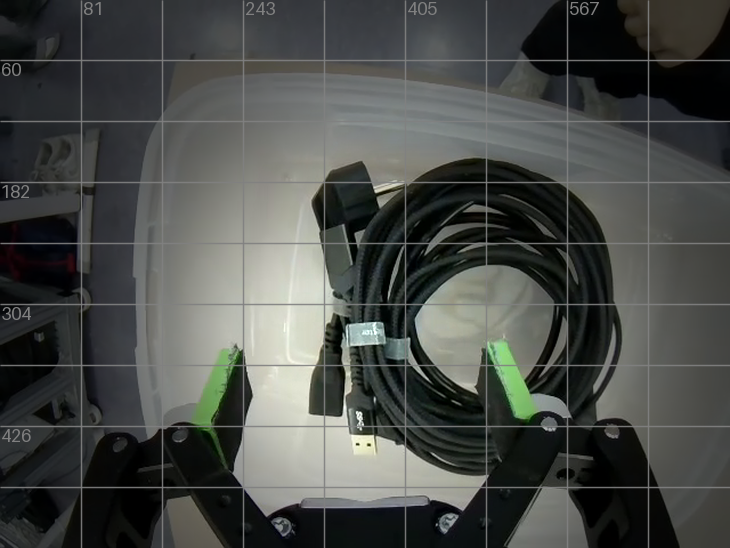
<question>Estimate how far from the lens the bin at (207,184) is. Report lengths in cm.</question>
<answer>~19.3 centimetres</answer>
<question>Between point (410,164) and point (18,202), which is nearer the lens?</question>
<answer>point (410,164)</answer>
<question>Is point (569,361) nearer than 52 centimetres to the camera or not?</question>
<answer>yes</answer>
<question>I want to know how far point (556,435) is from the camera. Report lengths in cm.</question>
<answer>~9.1 centimetres</answer>
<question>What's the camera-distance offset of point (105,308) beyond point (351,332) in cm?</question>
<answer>~109.6 centimetres</answer>
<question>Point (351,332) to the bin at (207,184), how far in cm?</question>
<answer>~10.4 centimetres</answer>
